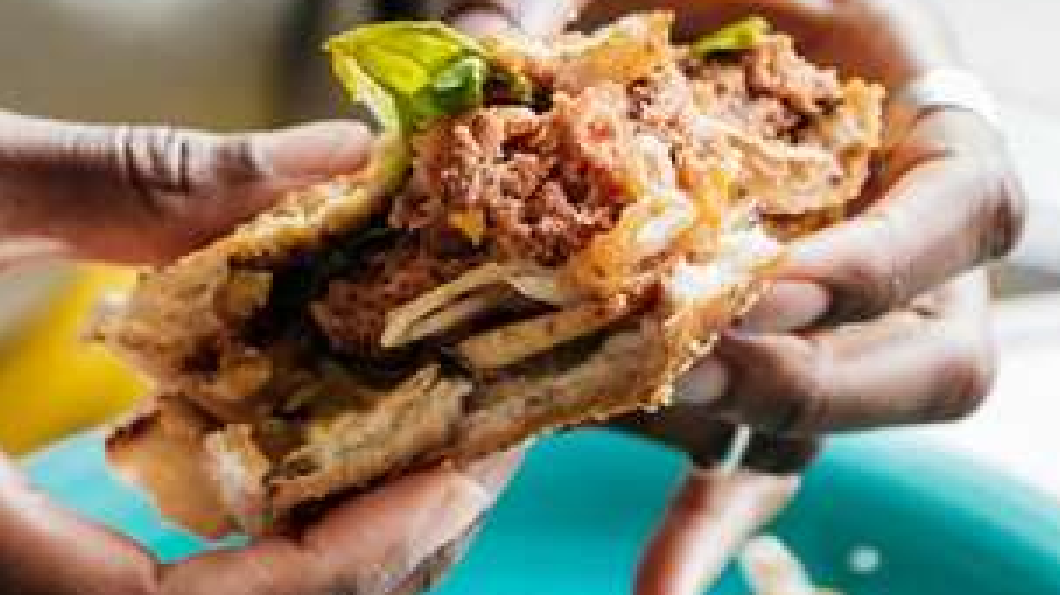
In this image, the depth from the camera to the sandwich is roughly 65.0 centimeters.
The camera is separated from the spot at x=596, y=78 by 66.3 centimeters.
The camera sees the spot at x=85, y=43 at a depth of 86.5 centimeters.
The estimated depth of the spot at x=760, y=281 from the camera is 65.6 centimeters.
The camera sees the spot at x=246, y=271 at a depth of 66.3 centimeters.
